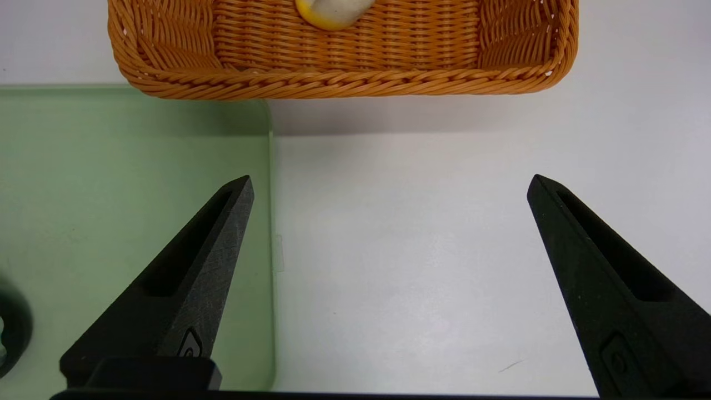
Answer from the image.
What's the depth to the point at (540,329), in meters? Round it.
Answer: 0.31m.
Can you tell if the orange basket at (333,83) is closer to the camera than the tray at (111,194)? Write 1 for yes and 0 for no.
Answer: 1
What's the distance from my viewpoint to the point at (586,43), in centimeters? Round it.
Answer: 33cm.
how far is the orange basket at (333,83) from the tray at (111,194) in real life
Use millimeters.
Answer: 217mm.
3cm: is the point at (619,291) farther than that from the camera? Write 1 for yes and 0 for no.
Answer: 1
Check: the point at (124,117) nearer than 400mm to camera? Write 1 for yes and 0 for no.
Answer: 1
